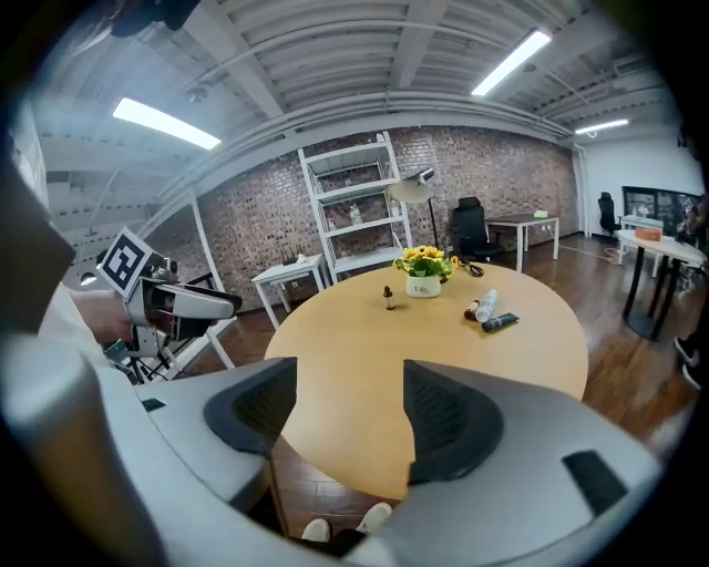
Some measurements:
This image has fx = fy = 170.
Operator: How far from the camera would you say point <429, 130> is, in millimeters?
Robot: around 1962 millimeters
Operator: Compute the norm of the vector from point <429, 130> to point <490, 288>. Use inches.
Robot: around 112.3 inches
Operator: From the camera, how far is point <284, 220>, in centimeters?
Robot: around 240.4 centimeters
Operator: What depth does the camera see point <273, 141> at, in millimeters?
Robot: around 2011 millimeters
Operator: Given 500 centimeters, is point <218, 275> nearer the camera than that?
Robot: yes
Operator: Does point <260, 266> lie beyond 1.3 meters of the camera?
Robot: yes
